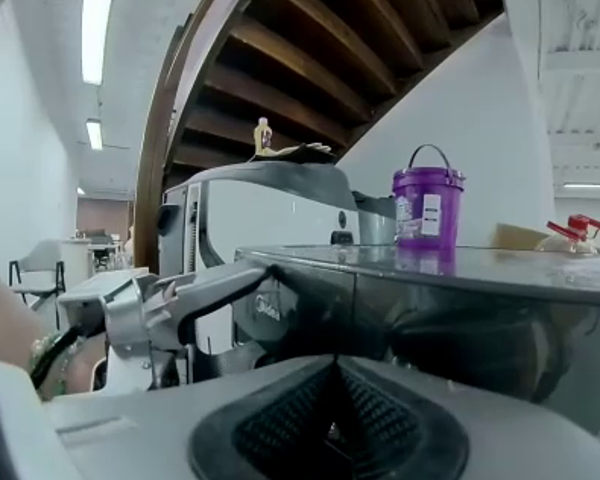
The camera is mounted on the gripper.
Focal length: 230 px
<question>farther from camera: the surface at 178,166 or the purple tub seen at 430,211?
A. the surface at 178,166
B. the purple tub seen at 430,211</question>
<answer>A</answer>
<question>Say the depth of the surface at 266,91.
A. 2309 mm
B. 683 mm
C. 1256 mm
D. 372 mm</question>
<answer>C</answer>
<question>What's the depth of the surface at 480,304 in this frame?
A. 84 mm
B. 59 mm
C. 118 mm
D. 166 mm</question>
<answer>A</answer>
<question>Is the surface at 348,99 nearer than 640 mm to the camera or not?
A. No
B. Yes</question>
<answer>A</answer>
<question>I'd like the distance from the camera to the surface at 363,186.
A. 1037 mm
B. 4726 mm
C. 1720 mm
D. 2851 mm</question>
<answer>C</answer>
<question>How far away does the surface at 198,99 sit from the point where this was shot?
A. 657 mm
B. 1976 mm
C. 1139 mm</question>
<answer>C</answer>
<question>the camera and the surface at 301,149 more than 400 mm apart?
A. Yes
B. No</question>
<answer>A</answer>
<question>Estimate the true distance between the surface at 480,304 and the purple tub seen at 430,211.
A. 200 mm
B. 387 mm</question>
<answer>B</answer>
